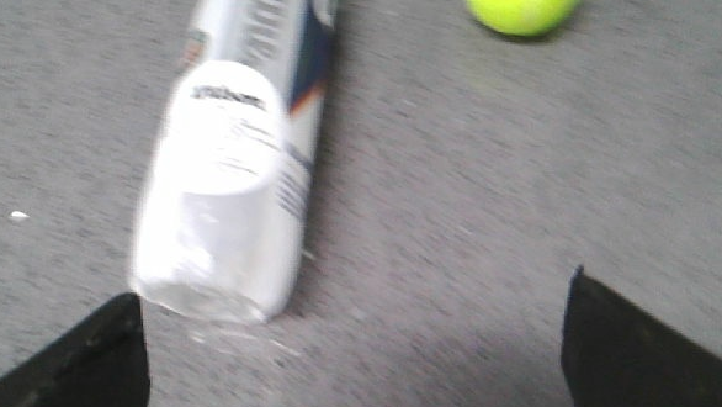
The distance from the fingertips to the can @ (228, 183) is 15.8 centimeters.
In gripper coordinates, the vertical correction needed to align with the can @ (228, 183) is 3.0 centimeters down.
